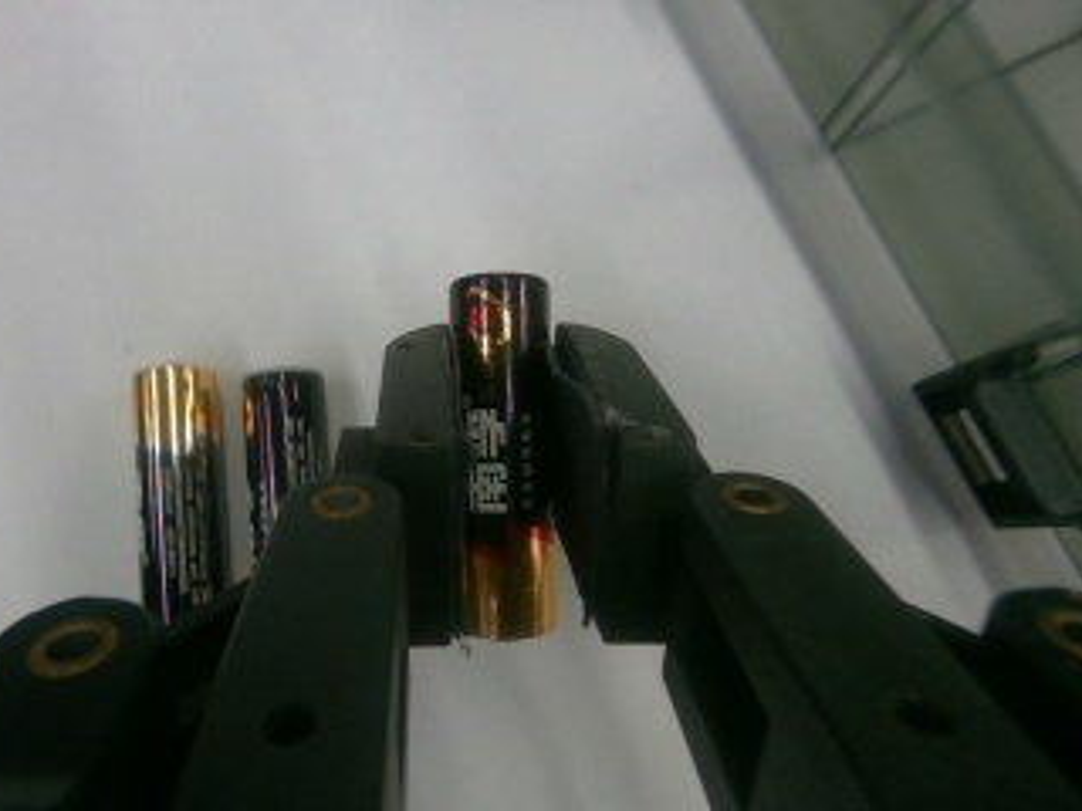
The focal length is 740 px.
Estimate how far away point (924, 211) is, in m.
0.115
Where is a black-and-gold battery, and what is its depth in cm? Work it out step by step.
Location: (177, 397)
Edge pixels: (142, 494), (223, 490)
Size in the image = √((223 − 142)² + (494 − 490)²) = 81 px
True size ≈ 1.3 cm
Depth = focal length × true size / size in the image = 740 × 1.3 / 81 = 11.9 cm
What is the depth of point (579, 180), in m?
0.137
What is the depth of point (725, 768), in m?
0.065
